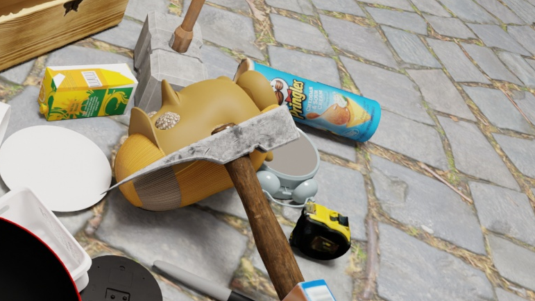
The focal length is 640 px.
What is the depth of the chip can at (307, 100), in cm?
99.2
